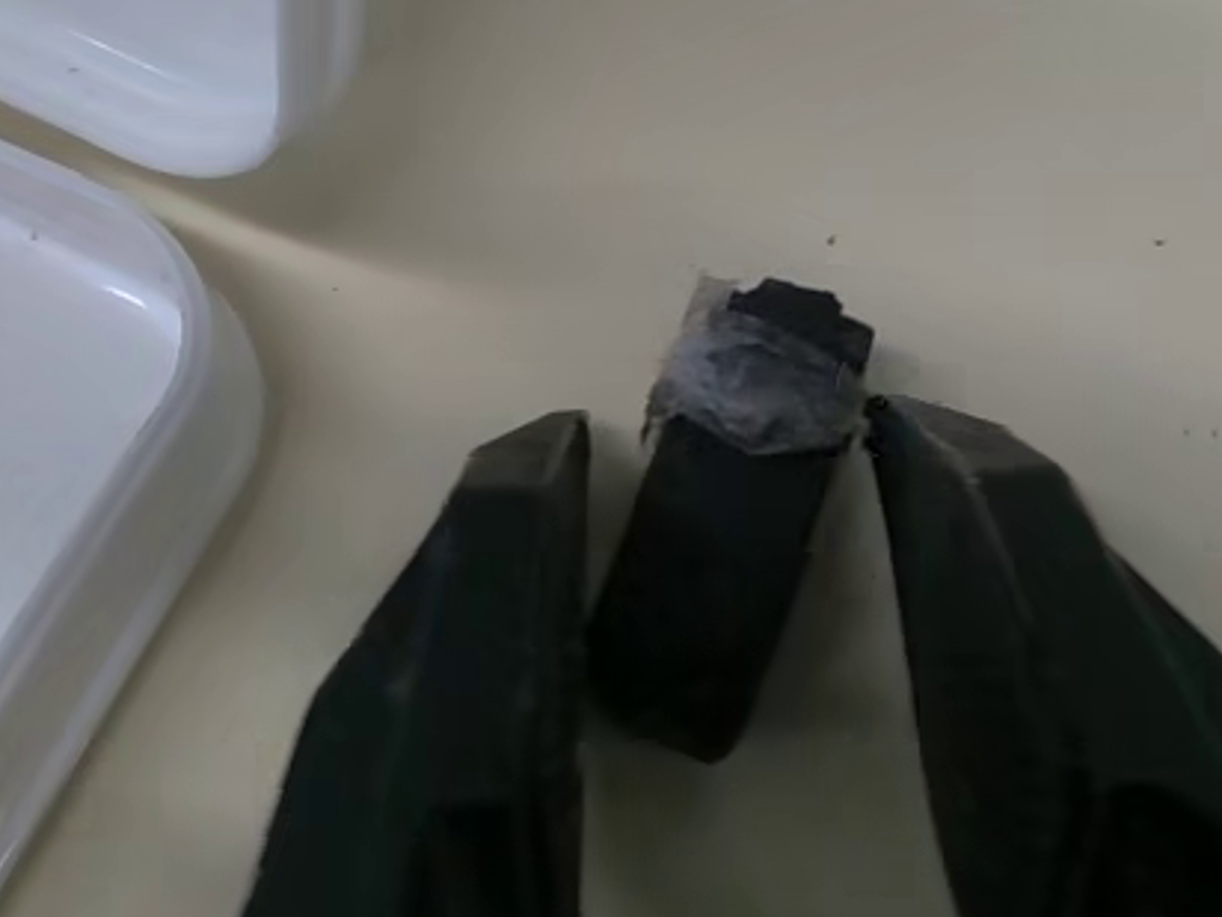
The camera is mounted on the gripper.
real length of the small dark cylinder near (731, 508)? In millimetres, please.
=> About 41 mm.
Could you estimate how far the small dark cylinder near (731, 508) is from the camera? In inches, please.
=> About 4 in.
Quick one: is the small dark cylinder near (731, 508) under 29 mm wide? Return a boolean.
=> True
